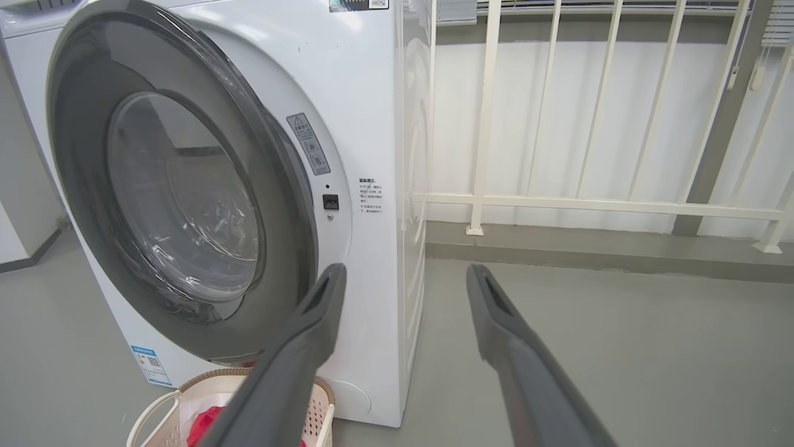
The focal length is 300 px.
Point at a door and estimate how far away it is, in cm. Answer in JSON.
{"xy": [180, 192], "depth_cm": 53.8}
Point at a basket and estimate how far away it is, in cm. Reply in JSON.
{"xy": [187, 388], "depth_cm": 56.8}
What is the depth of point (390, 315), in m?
0.495
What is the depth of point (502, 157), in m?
1.372
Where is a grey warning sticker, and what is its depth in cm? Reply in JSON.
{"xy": [307, 144], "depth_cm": 42.7}
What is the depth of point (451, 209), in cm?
148.7
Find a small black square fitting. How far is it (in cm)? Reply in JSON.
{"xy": [330, 202], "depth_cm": 45.4}
